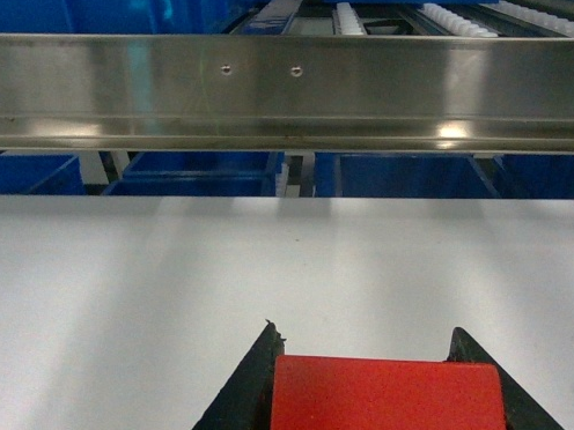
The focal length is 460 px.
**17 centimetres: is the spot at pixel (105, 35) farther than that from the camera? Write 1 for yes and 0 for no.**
1

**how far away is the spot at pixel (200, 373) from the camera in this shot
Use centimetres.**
34.3 centimetres.

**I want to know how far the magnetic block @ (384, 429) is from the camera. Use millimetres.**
64 millimetres.

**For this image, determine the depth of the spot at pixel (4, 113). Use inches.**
16.6 inches, roughly.

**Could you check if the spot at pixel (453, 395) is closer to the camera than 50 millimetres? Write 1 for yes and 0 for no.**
0

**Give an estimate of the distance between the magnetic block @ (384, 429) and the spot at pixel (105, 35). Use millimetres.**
approx 386 millimetres

